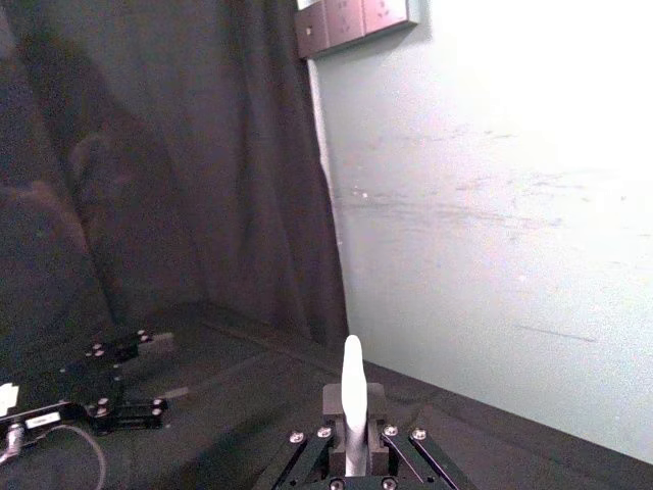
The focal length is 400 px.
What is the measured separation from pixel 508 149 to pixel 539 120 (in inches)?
2.34

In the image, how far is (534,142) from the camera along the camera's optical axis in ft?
2.01

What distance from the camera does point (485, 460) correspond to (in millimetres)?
365

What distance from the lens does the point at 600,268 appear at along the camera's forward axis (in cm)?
59.5

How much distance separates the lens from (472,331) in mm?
770

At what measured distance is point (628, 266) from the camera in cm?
57.2

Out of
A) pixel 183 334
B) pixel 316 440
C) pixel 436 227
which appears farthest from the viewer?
pixel 436 227

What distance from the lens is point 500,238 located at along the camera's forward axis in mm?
687

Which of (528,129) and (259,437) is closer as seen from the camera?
(259,437)

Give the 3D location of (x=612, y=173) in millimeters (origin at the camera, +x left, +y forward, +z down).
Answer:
(-400, 555, -101)

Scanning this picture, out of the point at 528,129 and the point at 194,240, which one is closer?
the point at 528,129

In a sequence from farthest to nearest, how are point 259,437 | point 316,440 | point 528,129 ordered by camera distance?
point 528,129
point 259,437
point 316,440

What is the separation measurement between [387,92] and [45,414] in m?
0.70

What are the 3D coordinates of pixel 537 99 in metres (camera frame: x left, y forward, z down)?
(-0.315, 0.593, -0.218)

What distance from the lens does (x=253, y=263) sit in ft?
2.96

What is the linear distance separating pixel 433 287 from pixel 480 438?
434 millimetres

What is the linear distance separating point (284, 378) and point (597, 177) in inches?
20.57

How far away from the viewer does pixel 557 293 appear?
646 millimetres

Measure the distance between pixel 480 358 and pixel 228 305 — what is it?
54.1 centimetres

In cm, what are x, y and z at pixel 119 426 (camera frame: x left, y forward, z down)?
(17.5, 33.8, 15.3)

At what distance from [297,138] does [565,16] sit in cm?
51.0

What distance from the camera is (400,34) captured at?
71.1 centimetres

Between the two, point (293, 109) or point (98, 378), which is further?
point (293, 109)
